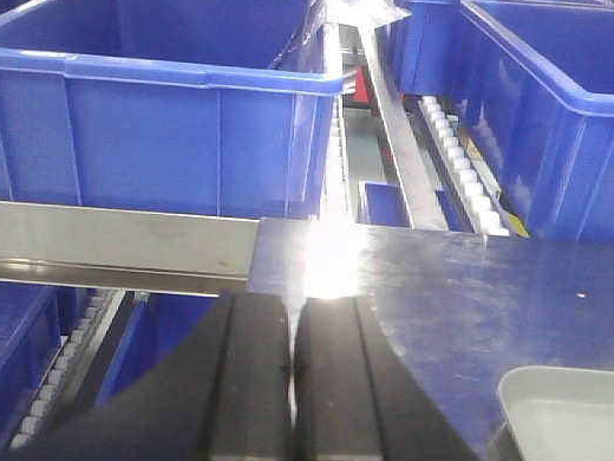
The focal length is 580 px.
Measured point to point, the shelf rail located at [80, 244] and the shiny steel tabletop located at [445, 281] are 36 centimetres apart.
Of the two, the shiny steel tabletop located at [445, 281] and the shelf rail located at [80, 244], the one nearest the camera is the shiny steel tabletop.
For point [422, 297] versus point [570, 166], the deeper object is point [570, 166].
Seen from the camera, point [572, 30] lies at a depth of 90 centimetres.
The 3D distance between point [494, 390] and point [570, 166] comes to 27 centimetres.
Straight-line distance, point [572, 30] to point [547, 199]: 45 centimetres.
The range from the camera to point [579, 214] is 57 centimetres.
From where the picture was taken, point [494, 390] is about 37 centimetres away.
